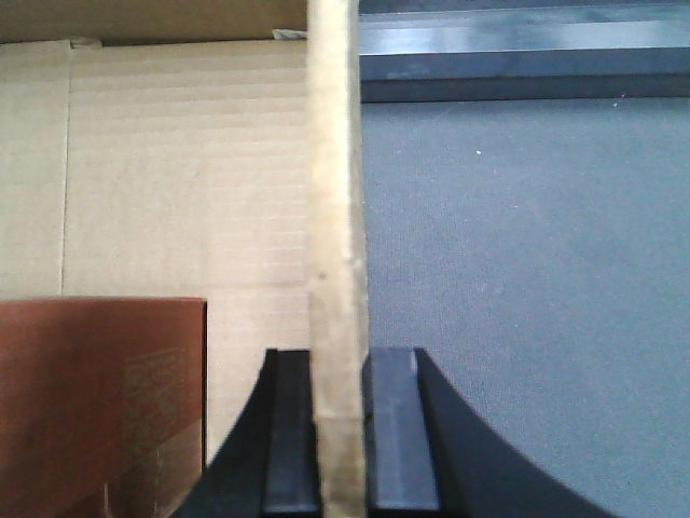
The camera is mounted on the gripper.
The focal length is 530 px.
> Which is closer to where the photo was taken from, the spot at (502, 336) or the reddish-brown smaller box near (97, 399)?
reddish-brown smaller box near (97, 399)
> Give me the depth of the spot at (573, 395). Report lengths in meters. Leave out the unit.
0.472
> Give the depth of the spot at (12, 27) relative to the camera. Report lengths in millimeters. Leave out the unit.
273
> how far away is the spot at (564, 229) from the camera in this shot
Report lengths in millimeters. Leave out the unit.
574
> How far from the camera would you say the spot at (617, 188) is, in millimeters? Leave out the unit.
606
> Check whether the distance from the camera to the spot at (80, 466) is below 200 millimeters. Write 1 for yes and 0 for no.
1
